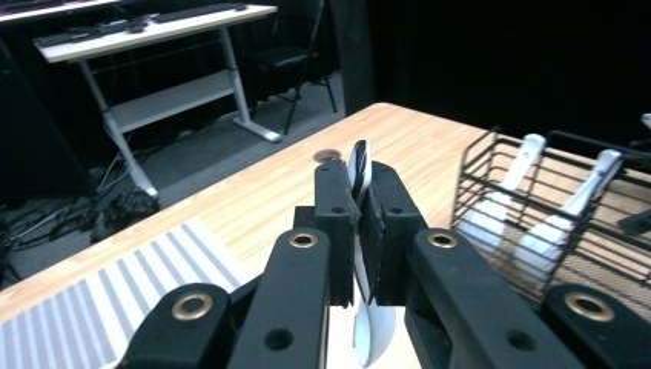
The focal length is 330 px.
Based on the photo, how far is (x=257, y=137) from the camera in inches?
85.65

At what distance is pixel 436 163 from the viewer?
1.795 feet

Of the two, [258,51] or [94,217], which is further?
[258,51]

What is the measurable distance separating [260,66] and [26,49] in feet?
3.739

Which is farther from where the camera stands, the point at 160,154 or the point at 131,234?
the point at 160,154

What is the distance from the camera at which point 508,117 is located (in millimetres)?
1199

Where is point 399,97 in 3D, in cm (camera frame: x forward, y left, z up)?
(164.9, -36.7, 43.1)

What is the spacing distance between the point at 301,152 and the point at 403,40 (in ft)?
3.597

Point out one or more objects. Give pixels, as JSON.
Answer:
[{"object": "spoon", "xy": [358, 174]}]

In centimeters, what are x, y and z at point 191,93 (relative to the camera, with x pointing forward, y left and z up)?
(201.3, 81.5, 55.6)

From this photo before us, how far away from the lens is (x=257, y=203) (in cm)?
50.9

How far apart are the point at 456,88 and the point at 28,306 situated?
1.396 metres

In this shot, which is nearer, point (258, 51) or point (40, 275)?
point (40, 275)

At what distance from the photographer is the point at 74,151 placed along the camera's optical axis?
1512 millimetres

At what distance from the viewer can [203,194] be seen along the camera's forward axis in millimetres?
544

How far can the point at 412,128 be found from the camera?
25.77 inches

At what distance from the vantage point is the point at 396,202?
0.283 feet

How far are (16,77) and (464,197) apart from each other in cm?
165.3
